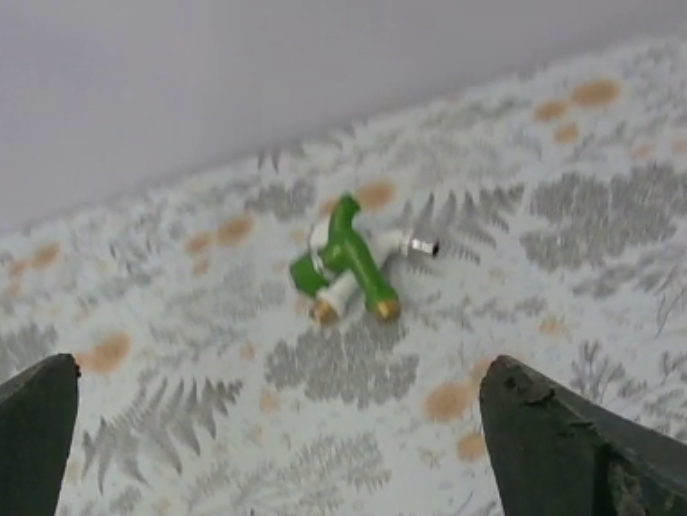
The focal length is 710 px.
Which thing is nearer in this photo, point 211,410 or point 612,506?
point 612,506

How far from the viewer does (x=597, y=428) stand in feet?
0.34

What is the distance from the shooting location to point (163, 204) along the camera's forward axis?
78.6cm

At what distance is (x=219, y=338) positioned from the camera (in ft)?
2.01

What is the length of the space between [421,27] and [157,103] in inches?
11.06

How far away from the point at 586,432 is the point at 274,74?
0.66 m

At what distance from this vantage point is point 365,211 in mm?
656

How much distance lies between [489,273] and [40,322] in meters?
0.47

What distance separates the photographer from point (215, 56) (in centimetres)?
70.6

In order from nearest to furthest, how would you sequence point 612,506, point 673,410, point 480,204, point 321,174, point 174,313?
point 612,506 → point 673,410 → point 480,204 → point 174,313 → point 321,174

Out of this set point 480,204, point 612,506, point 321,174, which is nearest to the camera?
point 612,506

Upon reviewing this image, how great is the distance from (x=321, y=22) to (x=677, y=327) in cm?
41.6

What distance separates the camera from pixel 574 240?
552 mm

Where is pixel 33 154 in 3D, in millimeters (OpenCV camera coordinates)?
(-355, -119, 788)

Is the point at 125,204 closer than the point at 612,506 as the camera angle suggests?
No

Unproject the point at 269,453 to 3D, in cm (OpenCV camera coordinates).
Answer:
(-5.5, 14.5, 51.5)

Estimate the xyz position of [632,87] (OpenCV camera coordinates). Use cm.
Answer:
(25.1, -14.8, 64.4)

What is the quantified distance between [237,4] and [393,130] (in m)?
0.19

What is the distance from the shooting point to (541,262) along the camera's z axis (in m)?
0.55

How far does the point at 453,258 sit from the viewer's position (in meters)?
0.58

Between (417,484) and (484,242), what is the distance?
21.1cm

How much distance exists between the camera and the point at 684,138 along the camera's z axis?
582 millimetres
